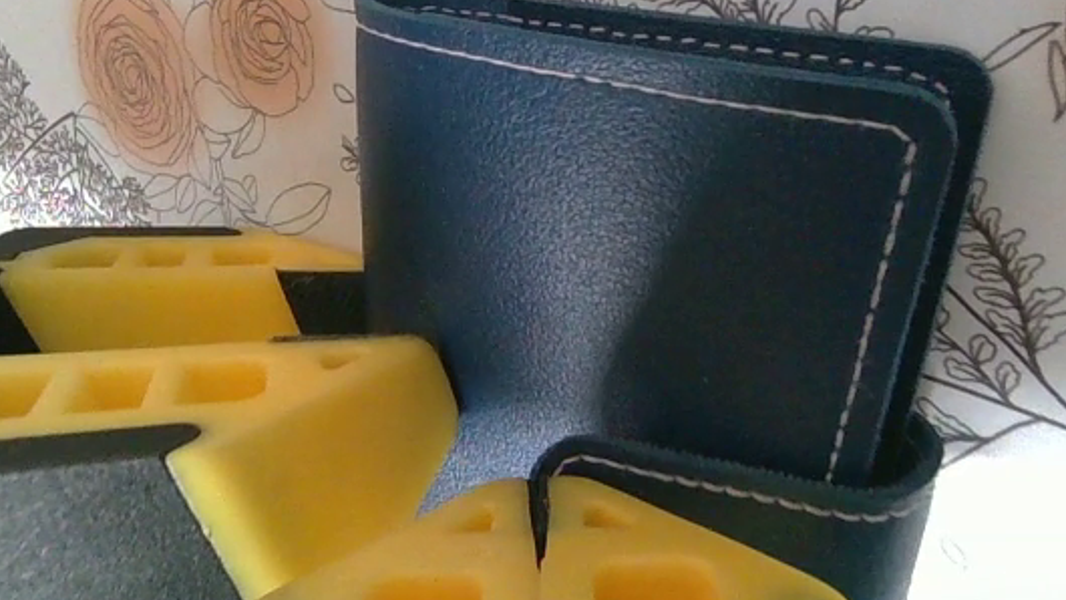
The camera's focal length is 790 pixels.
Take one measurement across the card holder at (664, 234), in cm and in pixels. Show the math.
True size ≈ 7.5 cm
Edges: (364, 230), (940, 292)
Apparent size = sqrt((940 - 364)^2 + (292 - 230)^2) = 579 px
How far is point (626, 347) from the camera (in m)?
0.092
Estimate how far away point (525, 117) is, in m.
0.089
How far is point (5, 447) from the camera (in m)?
0.075
